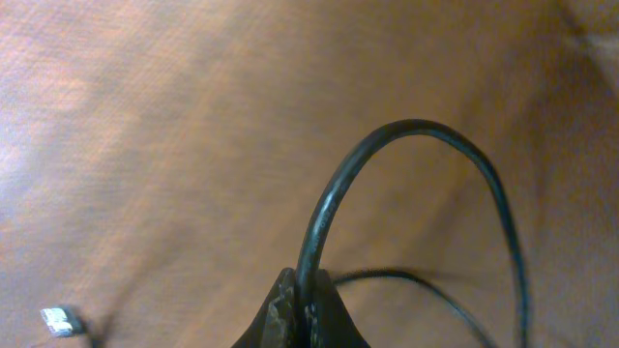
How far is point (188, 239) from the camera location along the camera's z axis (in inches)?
8.15

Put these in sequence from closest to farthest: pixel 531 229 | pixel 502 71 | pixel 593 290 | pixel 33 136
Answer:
pixel 33 136 < pixel 502 71 < pixel 531 229 < pixel 593 290

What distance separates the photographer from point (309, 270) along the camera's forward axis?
84 mm

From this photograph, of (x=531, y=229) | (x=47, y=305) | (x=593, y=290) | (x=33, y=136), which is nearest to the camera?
(x=33, y=136)

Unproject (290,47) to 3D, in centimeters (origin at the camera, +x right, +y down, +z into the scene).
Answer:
(-1.2, -8.0, 19.8)

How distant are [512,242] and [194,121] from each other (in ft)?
0.934

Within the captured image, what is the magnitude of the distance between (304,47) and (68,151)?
153mm

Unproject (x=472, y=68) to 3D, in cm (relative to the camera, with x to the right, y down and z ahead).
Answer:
(12.2, -8.0, 23.4)

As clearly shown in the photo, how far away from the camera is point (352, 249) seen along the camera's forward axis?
241 mm

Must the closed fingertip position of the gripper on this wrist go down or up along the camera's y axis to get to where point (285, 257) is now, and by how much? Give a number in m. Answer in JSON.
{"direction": "down", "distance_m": 0.026}

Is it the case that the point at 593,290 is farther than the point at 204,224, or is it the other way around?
the point at 593,290

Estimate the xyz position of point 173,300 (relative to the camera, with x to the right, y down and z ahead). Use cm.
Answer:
(-9.3, 8.6, 21.4)

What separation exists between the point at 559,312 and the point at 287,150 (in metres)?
0.334

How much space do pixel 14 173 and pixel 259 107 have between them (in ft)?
0.469

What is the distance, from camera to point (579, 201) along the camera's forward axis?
0.963 ft

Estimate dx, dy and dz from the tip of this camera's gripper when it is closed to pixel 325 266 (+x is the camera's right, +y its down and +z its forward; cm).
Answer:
(1.2, 3.5, 14.2)

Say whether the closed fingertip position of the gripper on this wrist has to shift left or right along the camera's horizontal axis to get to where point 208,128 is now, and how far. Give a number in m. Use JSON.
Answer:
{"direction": "left", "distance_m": 0.062}

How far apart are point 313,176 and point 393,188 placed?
6.4cm

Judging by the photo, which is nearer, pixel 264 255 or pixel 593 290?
pixel 264 255

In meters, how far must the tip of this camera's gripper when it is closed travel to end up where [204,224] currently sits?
0.132

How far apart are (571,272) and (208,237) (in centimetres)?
35.0

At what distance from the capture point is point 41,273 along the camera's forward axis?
189 mm

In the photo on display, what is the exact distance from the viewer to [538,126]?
26.2 centimetres

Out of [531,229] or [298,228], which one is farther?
[531,229]

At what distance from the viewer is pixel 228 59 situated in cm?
19.0

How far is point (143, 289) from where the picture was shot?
20.7cm

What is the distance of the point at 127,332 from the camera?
0.689ft
